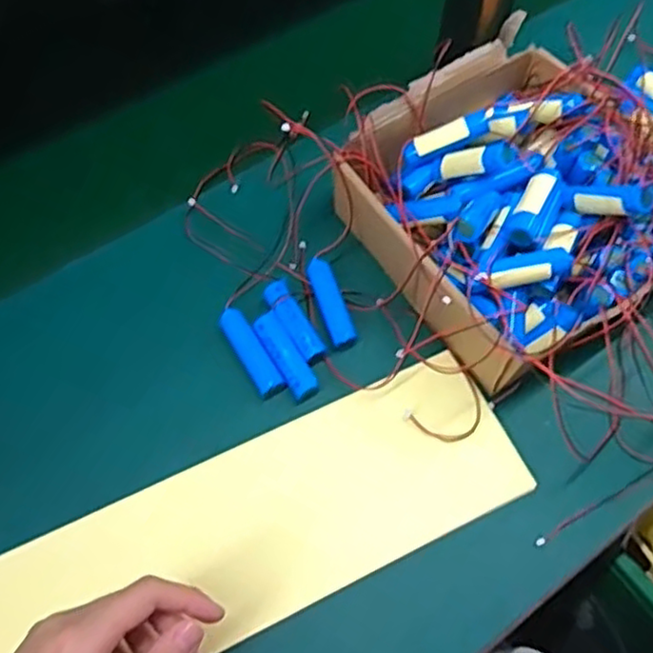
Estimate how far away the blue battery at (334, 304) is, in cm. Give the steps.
Edge pixels: (313, 258), (348, 347)
True size ≈ 7.1 cm
Size in pixels = √((348 − 313)² + (347 − 258)²) = 96 px
Focal length ≈ 680 px
Distance = focal length × true size ÷ size in pixels = 680 × 7.1 ÷ 96 = 50.3 cm
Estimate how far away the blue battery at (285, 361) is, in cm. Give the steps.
Edge pixels: (262, 315), (310, 396)
True size ≈ 6.7 cm
Size in pixels = √((310 − 262)² + (396 − 315)²) = 94 px
Distance = focal length × true size ÷ size in pixels = 680 × 6.7 ÷ 94 = 48.5 cm
